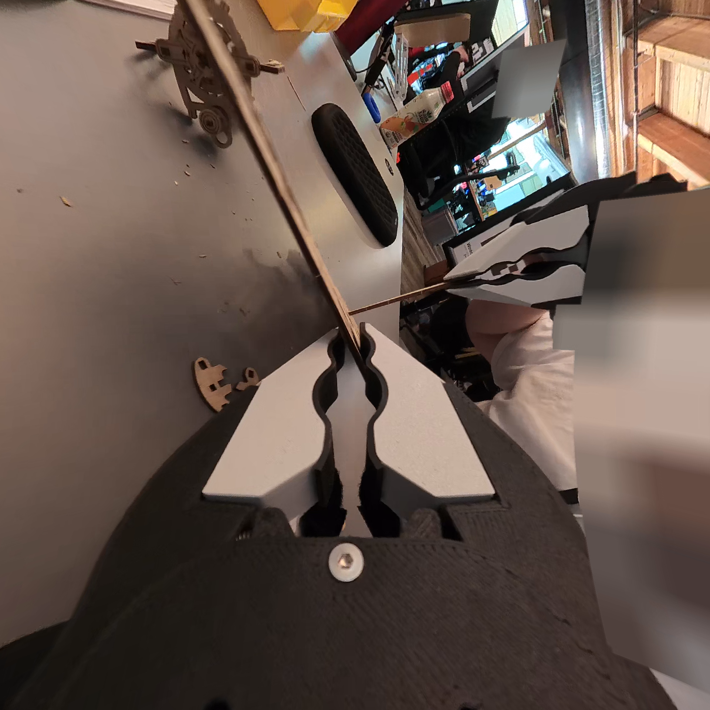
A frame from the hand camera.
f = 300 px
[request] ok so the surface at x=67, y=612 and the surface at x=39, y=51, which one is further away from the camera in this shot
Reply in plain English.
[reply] Looking at the surface at x=67, y=612 and the surface at x=39, y=51, the one further back is the surface at x=39, y=51.
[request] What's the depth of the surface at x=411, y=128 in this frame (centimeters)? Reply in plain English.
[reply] The camera is separated from the surface at x=411, y=128 by 76.1cm.
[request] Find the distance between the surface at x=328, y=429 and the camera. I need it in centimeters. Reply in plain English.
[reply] The camera sees the surface at x=328, y=429 at a depth of 8.0cm.
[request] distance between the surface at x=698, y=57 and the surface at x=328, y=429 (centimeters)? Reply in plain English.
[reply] The vector from the surface at x=698, y=57 to the surface at x=328, y=429 has a length of 564.8cm.
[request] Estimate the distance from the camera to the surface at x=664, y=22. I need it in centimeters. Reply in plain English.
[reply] The surface at x=664, y=22 appears at a camera distance of 382.2cm.
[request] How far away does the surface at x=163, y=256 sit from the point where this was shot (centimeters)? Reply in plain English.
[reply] The surface at x=163, y=256 lies at roughly 14.7cm from the camera.
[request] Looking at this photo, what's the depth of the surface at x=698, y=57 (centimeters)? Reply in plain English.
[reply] The distance between the lens and the surface at x=698, y=57 is 311.2cm.
